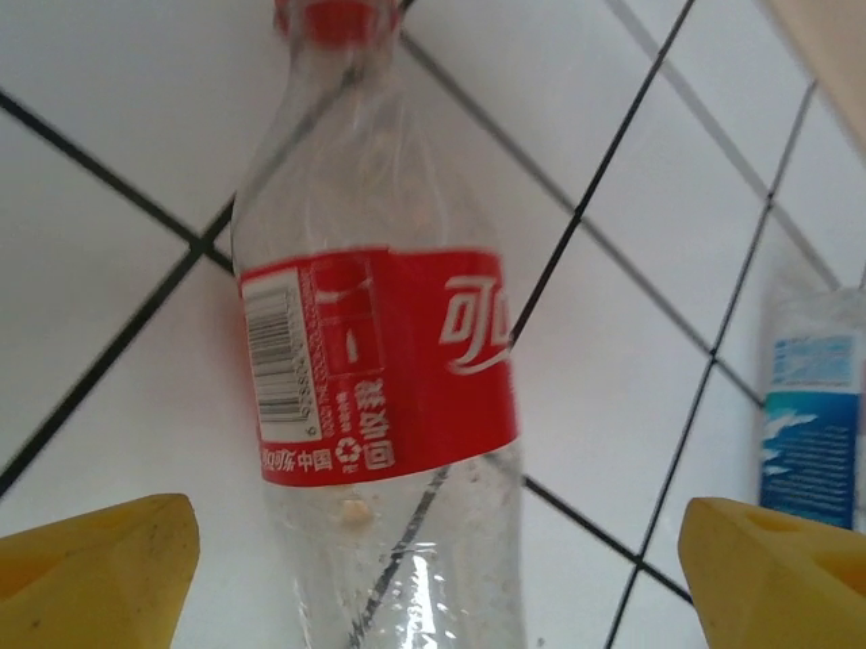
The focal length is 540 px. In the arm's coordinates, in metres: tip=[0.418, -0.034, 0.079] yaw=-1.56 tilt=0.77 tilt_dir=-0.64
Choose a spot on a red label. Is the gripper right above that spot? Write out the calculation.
Red label: at (379, 365)
Where the gripper would land: (334, 481)
Offset right in the picture ≈ -0.006 m (measured parallel to the ground, though from here the point appears right of the landing spot)
Offset up in the picture ≈ 0.028 m
Picture right, in the arm's axes = (cos(yaw), sin(yaw)) = (cos(-1.56), sin(-1.56)) = (0.011, -1.000)
Picture up, in the arm's axes = (-sin(yaw), cos(yaw)) = (1.000, 0.011)
Move = offset right * picture right + offset up * picture up = -0.006 * (0.011, -1.000) + 0.028 * (1.000, 0.011) = (0.028, 0.006) m
New position = tip + move = (0.418, -0.034) + (0.028, 0.006) = (0.446, -0.028) m
Distance to move = sqrt(0.028^2 + 0.006^2) = 0.029 m
Lined up (within 0.02 m)? 0.029 >= 0.02, so no
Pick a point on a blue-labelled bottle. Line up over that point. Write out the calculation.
Blue-labelled bottle: at (812, 406)
Where the gripper would land: (334, 481)
Offset right in the picture ≈ 0.211 m
Offset up in the picture ≈ 0.017 m
Picture right, in the arm's axes = (cos(yaw), sin(yaw)) = (cos(-1.56), sin(-1.56)) = (0.011, -1.000)
Picture up, in the arm's axes = (-sin(yaw), cos(yaw)) = (1.000, 0.011)
Move = offset right * picture right + offset up * picture up = 0.211 * (0.011, -1.000) + 0.017 * (1.000, 0.011) = (0.019, -0.211) m
New position = tip + move = (0.418, -0.034) + (0.019, -0.211) = (0.437, -0.245) m
Distance to move = sqrt(0.019^2 + (-0.211)^2) = 0.212 m
Lined up already (within 0.02 m)? 0.212 >= 0.02, so no
